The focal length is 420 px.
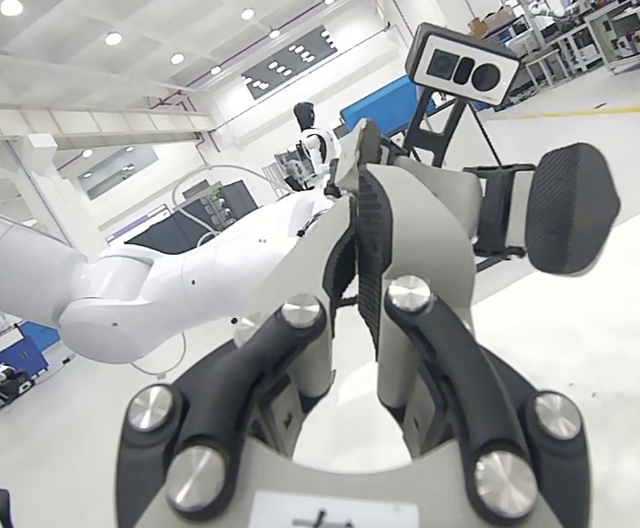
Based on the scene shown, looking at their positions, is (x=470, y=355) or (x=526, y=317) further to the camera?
(x=526, y=317)

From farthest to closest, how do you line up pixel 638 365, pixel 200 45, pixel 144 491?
pixel 200 45 > pixel 638 365 > pixel 144 491

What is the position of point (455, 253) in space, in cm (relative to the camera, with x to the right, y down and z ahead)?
(3.3, -0.2, 9.9)

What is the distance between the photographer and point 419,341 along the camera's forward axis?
0.08 meters

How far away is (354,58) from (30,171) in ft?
14.31

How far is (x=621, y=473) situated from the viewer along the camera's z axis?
0.878ft

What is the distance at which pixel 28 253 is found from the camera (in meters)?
0.42

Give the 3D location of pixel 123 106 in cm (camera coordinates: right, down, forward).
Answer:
(-279.1, -221.9, 571.3)

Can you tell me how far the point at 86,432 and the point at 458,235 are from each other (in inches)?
158.90

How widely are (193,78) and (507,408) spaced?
6708 millimetres

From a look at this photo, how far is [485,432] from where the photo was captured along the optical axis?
0.07 m

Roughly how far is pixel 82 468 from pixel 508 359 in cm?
326.9

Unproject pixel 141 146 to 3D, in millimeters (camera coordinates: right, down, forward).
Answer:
(-2568, -1683, 5918)

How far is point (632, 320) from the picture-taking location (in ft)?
1.21

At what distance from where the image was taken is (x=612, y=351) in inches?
13.88

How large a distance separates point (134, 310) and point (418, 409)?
1.218 feet

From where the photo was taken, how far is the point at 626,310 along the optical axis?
0.38 m

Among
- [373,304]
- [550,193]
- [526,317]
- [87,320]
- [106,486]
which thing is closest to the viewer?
[373,304]

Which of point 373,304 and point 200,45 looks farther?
point 200,45

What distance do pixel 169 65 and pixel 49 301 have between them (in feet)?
19.75

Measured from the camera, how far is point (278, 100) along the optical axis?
574.5 cm

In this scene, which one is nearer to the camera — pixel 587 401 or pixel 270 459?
pixel 270 459

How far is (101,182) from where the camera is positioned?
590.2cm
